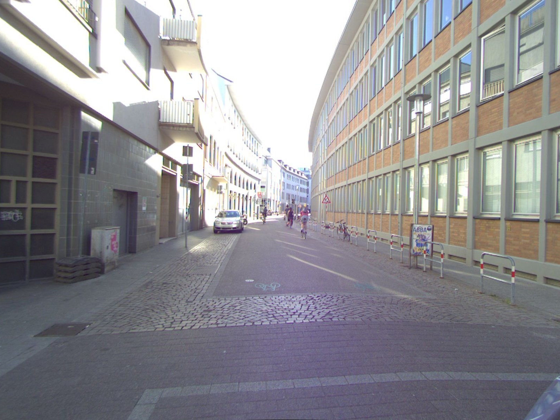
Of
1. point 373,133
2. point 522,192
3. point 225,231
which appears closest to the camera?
point 522,192

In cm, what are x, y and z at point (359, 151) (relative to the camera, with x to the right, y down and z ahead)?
(524, -375, 2278)

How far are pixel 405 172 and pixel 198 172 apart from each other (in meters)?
13.0

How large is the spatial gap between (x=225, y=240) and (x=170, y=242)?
249 cm

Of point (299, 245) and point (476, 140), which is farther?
point (299, 245)

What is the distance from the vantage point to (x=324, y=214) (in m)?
37.9

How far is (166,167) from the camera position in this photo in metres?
14.9

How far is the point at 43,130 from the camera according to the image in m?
7.16

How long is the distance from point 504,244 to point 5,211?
11.4 meters

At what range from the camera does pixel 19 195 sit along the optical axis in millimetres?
6885

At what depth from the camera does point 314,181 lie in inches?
2100

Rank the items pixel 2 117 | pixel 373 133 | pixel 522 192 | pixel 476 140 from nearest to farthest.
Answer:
pixel 2 117 < pixel 522 192 < pixel 476 140 < pixel 373 133

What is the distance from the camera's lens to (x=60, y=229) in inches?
291

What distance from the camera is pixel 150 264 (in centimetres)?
942

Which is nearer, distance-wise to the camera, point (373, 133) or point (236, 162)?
point (373, 133)

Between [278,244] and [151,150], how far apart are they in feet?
19.6

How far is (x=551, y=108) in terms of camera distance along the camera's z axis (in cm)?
762

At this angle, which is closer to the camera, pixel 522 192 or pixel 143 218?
pixel 522 192

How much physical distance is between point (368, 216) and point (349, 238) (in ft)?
8.42

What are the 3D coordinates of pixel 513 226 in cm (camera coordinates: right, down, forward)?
(596, 40, 871)

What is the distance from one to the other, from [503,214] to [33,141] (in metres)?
11.1

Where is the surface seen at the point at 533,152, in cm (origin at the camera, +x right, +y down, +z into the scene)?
(618, -134, 829)

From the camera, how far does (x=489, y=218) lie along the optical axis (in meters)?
9.62
